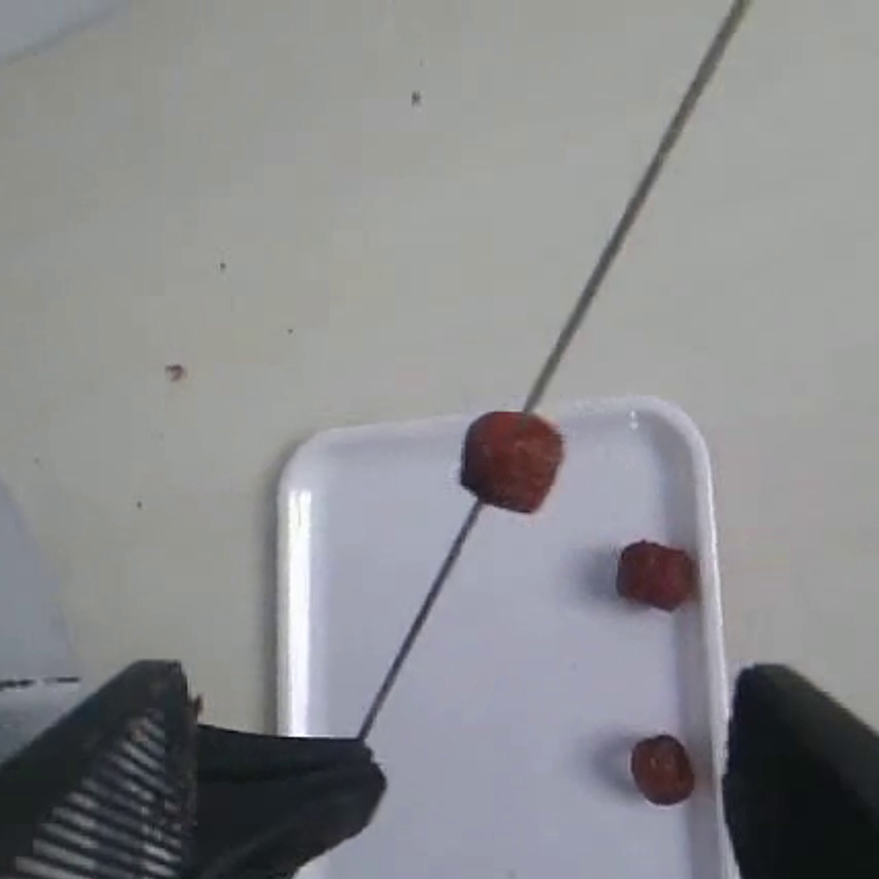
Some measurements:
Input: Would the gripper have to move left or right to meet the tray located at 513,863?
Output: right
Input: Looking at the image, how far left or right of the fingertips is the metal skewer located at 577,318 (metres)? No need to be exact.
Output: right by 0.05 m
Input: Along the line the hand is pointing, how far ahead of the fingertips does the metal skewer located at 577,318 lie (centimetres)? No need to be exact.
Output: approximately 31 cm
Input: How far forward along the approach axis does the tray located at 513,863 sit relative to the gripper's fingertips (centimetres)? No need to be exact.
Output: approximately 22 cm
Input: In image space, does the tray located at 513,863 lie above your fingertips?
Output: no
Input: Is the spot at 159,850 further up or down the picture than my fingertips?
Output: down
